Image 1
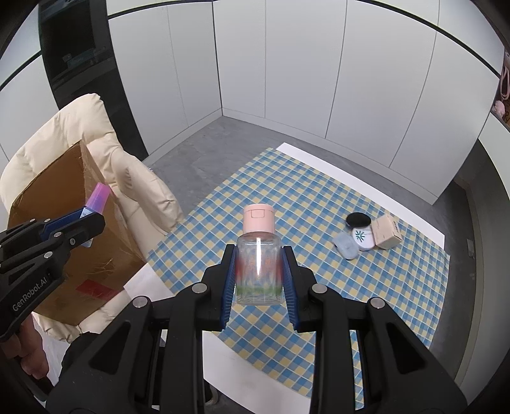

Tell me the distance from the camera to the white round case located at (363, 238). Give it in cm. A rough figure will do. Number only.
33

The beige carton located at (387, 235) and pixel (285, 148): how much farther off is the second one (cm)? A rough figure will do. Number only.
23

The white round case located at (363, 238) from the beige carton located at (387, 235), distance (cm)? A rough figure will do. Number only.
5

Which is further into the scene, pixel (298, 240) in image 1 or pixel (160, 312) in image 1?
pixel (298, 240) in image 1

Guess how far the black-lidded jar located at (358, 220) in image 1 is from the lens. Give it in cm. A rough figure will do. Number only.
36

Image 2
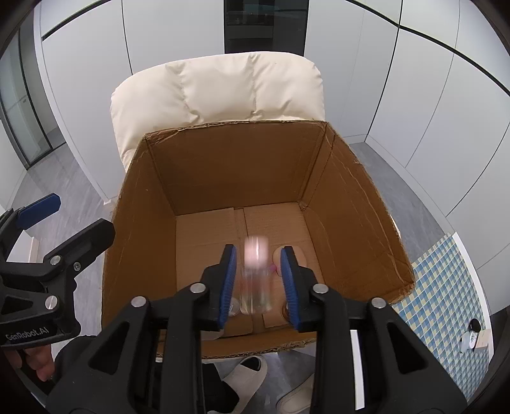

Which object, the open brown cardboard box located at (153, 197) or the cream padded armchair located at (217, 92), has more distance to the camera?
cream padded armchair

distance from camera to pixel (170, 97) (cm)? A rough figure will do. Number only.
35

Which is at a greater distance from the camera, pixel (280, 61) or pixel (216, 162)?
pixel (280, 61)

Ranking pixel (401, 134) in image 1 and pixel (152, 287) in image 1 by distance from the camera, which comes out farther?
pixel (401, 134) in image 1

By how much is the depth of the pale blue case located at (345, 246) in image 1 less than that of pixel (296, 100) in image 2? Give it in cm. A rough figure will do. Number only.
8

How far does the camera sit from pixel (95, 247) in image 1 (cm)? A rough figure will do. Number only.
22

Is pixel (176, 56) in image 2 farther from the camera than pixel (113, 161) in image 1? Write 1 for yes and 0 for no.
1

